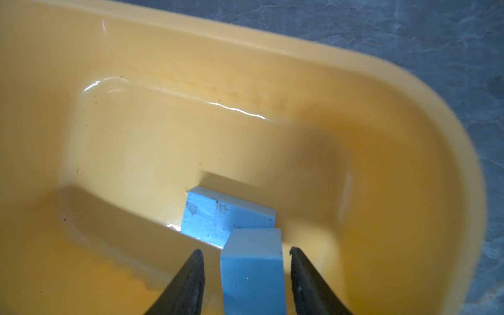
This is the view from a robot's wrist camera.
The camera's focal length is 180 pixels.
As far as I can tell, the pale blue block seen at <216, 212> is 0.12 metres from the camera.
In the wrist camera view, aligning the jaws with the pale blue block seen at <216, 212> takes a move of 0.02 metres to the left and 0.01 metres up.
